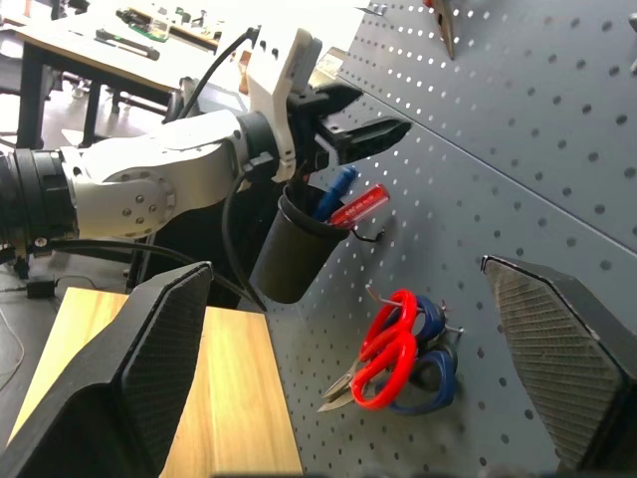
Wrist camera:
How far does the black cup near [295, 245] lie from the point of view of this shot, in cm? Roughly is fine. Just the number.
38

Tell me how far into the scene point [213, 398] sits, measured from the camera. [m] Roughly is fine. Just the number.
0.45

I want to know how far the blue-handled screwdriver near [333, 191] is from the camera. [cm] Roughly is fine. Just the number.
39

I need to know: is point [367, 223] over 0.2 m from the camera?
yes

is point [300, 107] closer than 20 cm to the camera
no

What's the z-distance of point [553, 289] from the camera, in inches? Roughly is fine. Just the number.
3

